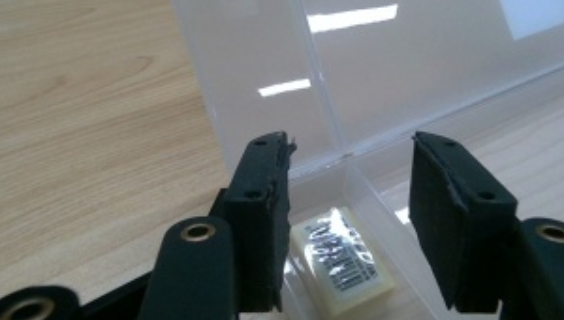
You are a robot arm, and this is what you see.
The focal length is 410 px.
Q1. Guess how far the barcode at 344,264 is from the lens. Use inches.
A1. Around 5.0 inches.

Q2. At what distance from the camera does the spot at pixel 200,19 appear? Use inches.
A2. Around 5.0 inches.

